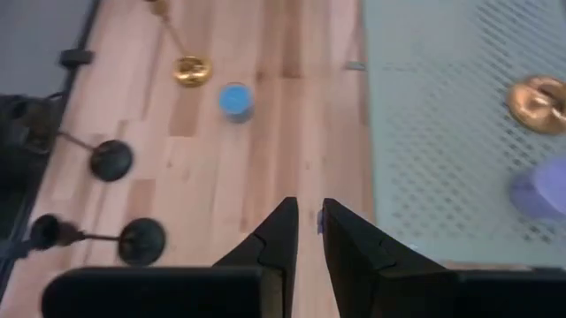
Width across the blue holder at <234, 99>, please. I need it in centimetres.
5.2 cm

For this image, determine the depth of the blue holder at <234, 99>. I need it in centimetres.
43.9 cm

